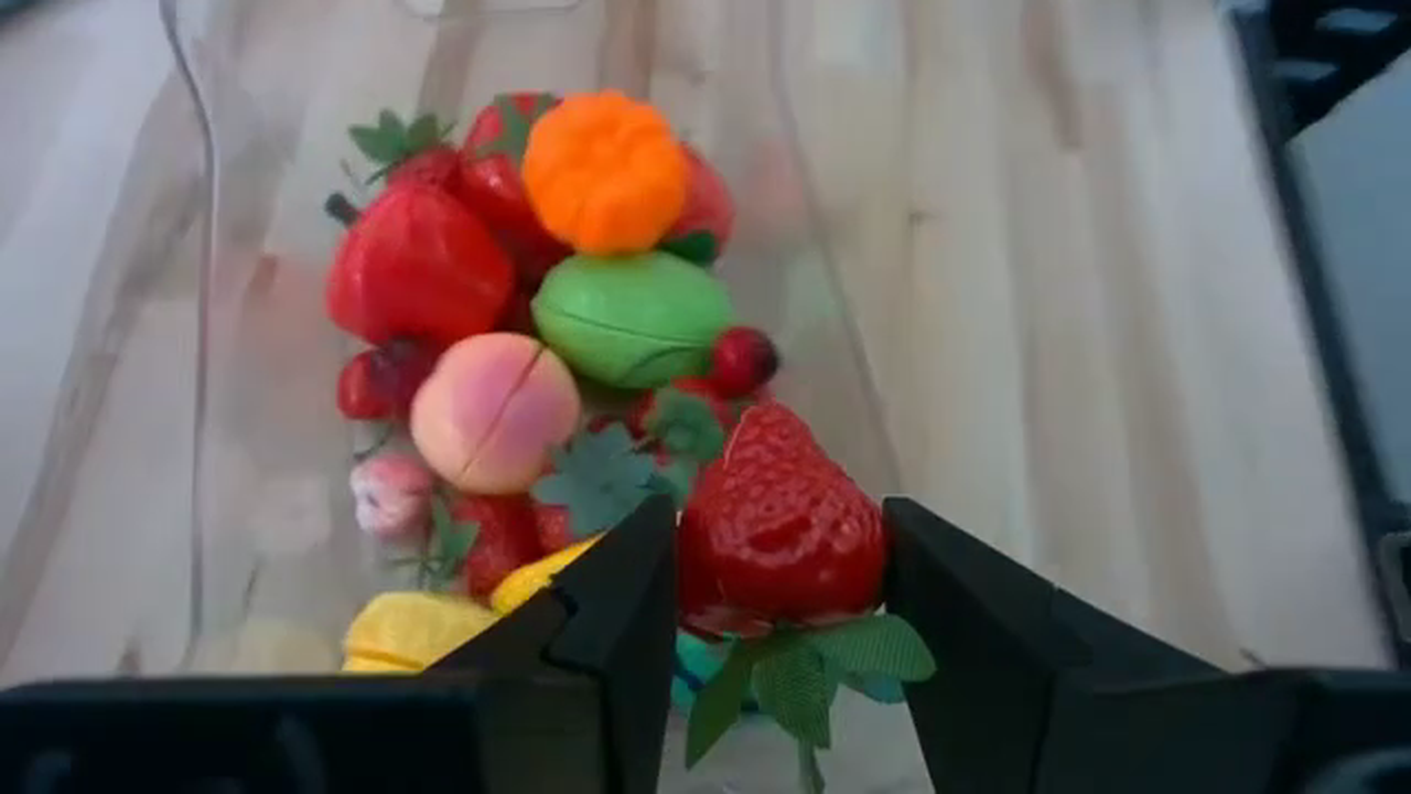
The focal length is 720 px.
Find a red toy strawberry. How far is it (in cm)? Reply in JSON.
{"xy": [424, 272], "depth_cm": 22.8}
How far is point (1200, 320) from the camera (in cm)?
31.6
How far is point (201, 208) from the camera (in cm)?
28.0
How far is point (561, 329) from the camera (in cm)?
23.6
